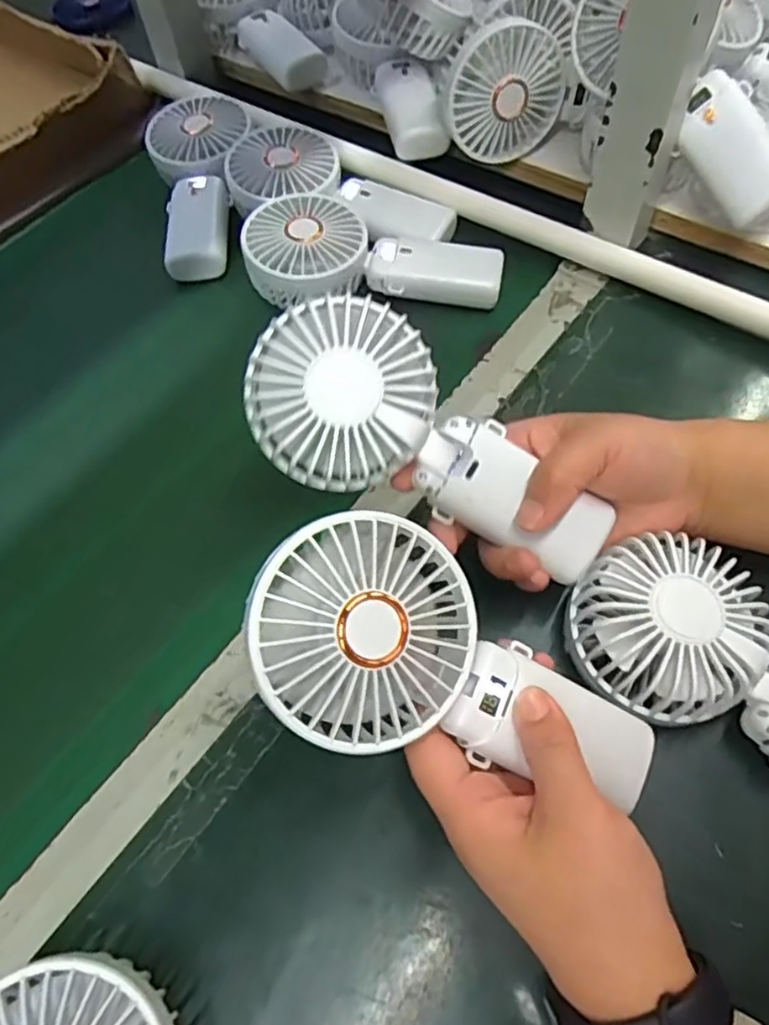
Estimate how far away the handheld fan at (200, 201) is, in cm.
53.0
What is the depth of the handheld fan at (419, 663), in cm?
26.7
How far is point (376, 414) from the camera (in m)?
0.282
